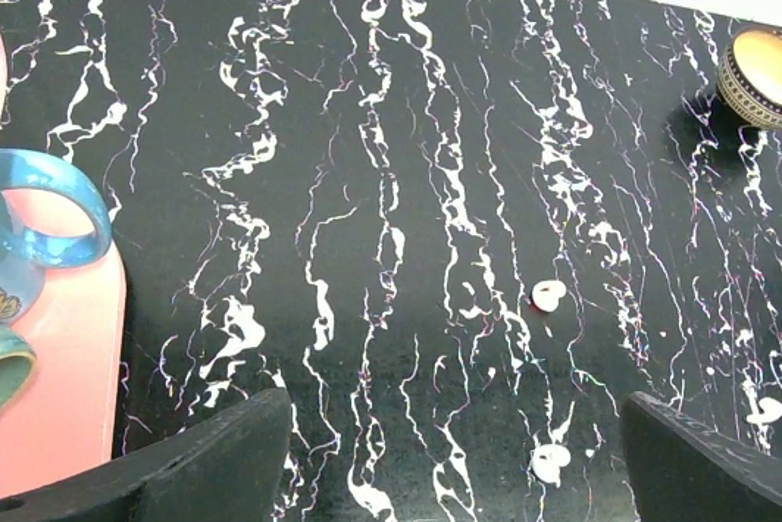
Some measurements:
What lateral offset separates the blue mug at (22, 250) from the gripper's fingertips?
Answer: Left: 22.2 centimeters.
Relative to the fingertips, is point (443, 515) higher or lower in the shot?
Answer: Lower.
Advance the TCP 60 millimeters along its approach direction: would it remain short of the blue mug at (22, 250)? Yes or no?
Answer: Yes.
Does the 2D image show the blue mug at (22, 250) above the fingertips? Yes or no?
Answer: Yes.
